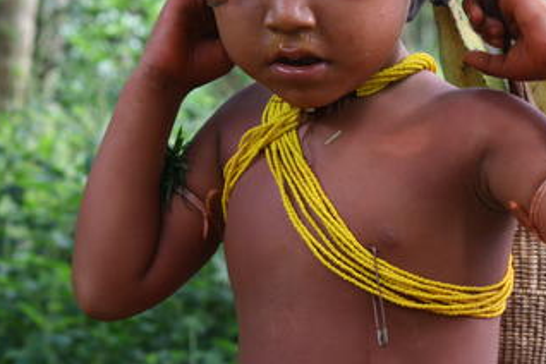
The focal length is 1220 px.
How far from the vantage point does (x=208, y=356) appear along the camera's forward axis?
3.43 m

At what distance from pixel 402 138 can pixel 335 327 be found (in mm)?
257

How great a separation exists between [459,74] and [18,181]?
2.06 m

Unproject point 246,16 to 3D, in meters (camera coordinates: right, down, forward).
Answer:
(-0.03, -0.21, 1.53)

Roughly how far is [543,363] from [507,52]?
1.55ft

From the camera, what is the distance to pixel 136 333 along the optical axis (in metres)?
3.61

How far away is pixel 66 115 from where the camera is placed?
446 cm

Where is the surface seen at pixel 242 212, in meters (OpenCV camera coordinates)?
(-0.04, 0.04, 1.67)

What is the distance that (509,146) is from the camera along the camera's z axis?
1518 mm

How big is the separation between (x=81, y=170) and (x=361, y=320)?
6.92 ft

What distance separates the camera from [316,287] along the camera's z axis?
158cm

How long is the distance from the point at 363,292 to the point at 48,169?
2087mm

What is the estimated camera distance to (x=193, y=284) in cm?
367

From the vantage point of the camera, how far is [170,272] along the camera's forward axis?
70.0 inches

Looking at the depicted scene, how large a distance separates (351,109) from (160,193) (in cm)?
33

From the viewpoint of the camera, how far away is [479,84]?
180 cm

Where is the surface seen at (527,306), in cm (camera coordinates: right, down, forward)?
(37, 18, 177)

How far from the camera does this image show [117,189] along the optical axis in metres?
1.73
